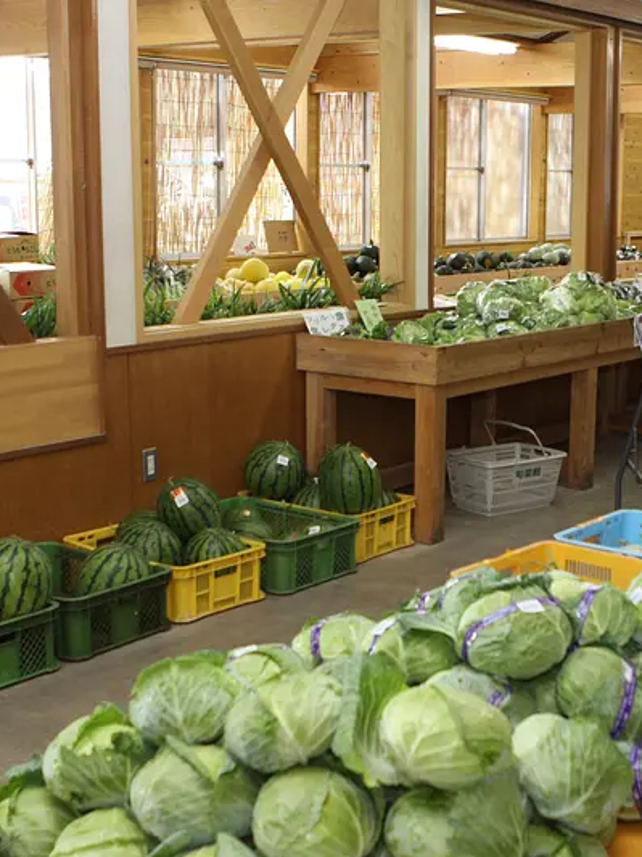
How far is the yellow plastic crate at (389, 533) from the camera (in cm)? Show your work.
Edge pixels: (413, 496), (357, 563)
Actual size ≈ 40.6 cm
Apparent size = √((413 - 357)² + (563 - 496)²) = 87 px
Focal length ≈ 1370 px
Distance from the camera = focal length · actual size / apparent size = 1370 · 40.6 / 87 = 639.3 cm
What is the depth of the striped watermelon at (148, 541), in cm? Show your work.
Edge pixels: (120, 523), (182, 561)
Actual size ≈ 28.4 cm
Apparent size = √((182 - 120)² + (561 - 523)²) = 73 px
Distance from the camera = focal length · actual size / apparent size = 1370 · 28.4 / 73 = 533.0 cm
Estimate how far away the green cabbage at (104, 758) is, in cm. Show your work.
Edge pixels: (53, 796), (139, 731)
Actual size ≈ 17.2 cm
Apparent size = √((139 - 53)² + (796 - 731)²) = 108 px
Distance from the camera = focal length · actual size / apparent size = 1370 · 17.2 / 108 = 218.2 cm
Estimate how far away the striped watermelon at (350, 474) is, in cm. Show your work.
Edge pixels: (349, 443), (349, 514)
Actual size ≈ 32.6 cm
Apparent size = 514 - 443 = 71 px
Distance from the camera = focal length · actual size / apparent size = 1370 · 32.6 / 71 = 629.0 cm
